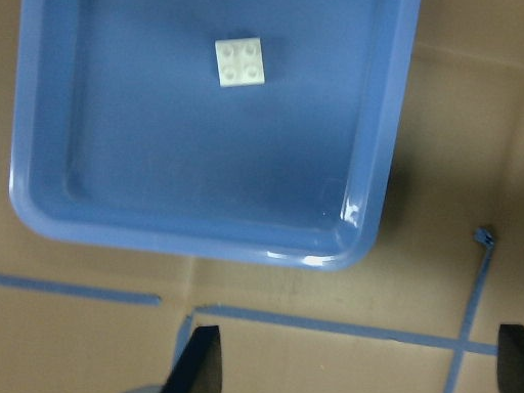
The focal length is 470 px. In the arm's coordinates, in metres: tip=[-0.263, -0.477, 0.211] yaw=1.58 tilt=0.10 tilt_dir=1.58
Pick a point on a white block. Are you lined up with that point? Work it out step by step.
White block: at (238, 57)
Where the gripper would land: (315, 202)
Error right in the picture ≈ -0.055 m
Error up in the picture ≈ 0.113 m
Picture right, in the arm's axes = (cos(yaw), sin(yaw)) = (cos(1.58), sin(1.58)) = (-0.009, 1.000)
Picture up, in the arm's axes = (-sin(yaw), cos(yaw)) = (-1.000, -0.009)
Move = error right · picture right + error up · picture up = -0.055 · (-0.009, 1.000) + 0.113 · (-1.000, -0.009) = (-0.113, -0.056) m
New position = tip + move = (-0.263, -0.477) + (-0.113, -0.056) = (-0.376, -0.533) m
Distance to move = √((-0.113)² + (-0.056)²) = 0.126 m
Lined up (within 0.02 m)? 0.126 ≥ 0.02, so no
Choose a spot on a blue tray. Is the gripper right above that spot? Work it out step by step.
Blue tray: at (139, 155)
Where the gripper would land: (315, 202)
Error right in the picture ≈ -0.135 m
Error up in the picture ≈ 0.043 m
Picture right, in the arm's axes = (cos(yaw), sin(yaw)) = (cos(1.58), sin(1.58)) = (-0.009, 1.000)
Picture up, in the arm's axes = (-sin(yaw), cos(yaw)) = (-1.000, -0.009)
Move = error right · picture right + error up · picture up = -0.135 · (-0.009, 1.000) + 0.043 · (-1.000, -0.009) = (-0.042, -0.135) m
New position = tip + move = (-0.263, -0.477) + (-0.042, -0.135) = (-0.305, -0.612) m
Distance to move = √((-0.042)² + (-0.135)²) = 0.141 m
Lined up (within 0.02 m)? 0.141 ≥ 0.02, so no
